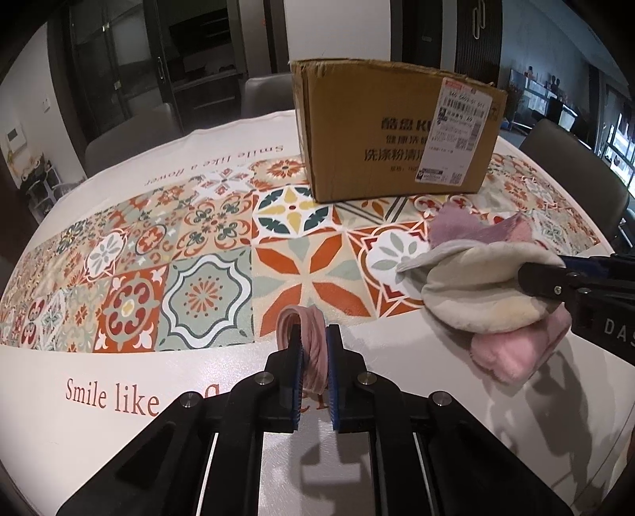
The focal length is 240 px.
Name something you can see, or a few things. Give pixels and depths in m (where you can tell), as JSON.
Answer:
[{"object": "rolled pink sock", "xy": [307, 337], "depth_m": 0.113}, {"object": "round table", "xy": [98, 428]}, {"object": "patterned tile cloth", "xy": [206, 246], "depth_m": 0.233}]

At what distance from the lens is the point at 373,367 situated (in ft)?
0.495

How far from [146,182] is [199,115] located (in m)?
3.056

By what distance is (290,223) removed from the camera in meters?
0.245

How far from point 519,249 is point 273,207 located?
9.31 inches

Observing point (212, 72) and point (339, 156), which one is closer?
point (339, 156)

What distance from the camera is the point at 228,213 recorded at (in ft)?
0.869

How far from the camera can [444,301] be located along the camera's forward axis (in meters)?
0.153

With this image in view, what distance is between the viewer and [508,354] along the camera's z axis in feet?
0.353

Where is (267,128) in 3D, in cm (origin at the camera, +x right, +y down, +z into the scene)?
(-10.2, -30.6, 45.8)

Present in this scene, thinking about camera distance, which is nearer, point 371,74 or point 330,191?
point 371,74

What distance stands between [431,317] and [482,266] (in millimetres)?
60

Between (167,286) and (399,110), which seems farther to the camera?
(167,286)

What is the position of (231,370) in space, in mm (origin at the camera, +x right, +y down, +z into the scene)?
(-58, 71, 154)

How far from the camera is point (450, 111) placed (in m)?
0.178

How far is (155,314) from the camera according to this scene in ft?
0.605

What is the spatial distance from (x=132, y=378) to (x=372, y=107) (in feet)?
1.016

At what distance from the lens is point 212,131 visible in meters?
0.498
